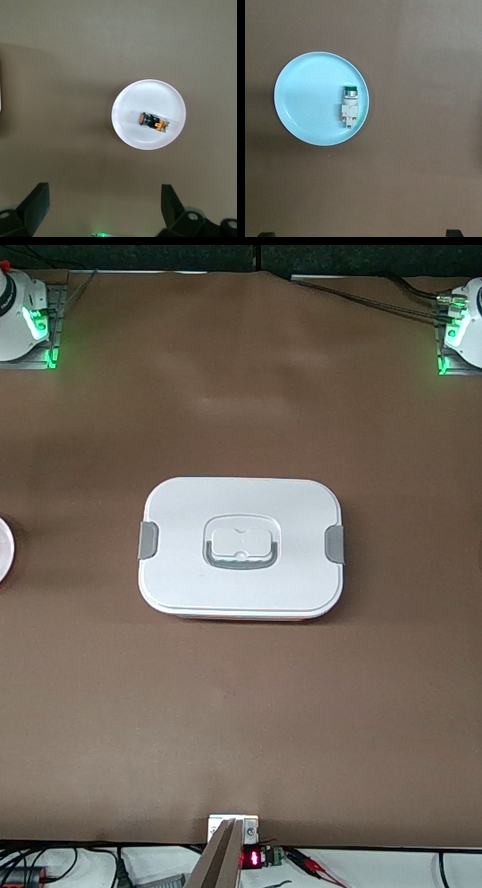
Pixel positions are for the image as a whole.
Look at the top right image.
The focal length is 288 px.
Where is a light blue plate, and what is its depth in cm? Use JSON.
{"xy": [308, 103], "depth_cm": 57.5}
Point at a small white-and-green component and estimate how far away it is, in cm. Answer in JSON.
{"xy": [348, 107], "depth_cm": 54.4}
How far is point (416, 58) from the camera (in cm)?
55.1
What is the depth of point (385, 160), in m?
0.61
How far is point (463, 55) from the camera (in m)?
0.55
